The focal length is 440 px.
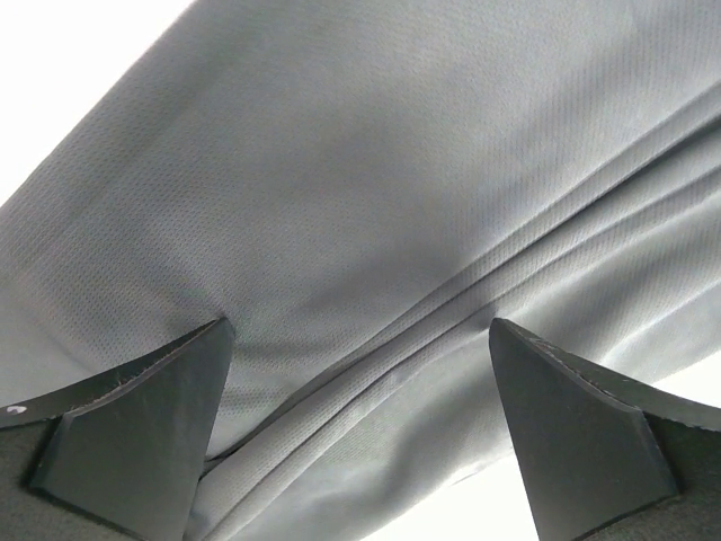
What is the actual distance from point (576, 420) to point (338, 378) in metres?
0.09

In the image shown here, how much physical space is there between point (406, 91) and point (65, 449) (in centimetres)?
10.7

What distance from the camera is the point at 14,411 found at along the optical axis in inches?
2.87

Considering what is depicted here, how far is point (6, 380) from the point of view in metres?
0.14

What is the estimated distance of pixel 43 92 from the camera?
0.10 meters

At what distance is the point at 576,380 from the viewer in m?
0.09

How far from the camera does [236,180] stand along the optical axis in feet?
0.38

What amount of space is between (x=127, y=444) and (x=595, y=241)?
0.15 m

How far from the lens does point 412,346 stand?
0.15m

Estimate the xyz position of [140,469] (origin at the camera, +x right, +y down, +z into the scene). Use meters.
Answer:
(-0.046, 0.039, 0.090)

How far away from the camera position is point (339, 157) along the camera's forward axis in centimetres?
12.3

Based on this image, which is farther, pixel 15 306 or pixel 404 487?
pixel 404 487

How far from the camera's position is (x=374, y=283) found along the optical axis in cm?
14.5

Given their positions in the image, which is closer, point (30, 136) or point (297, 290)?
point (30, 136)

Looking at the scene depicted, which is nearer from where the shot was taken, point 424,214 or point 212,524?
point 424,214

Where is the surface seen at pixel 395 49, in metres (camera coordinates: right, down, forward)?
(0.008, -0.058, 0.109)

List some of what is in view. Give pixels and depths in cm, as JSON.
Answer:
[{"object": "cloth", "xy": [371, 192], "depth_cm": 13.0}]

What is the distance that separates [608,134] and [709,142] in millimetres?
35
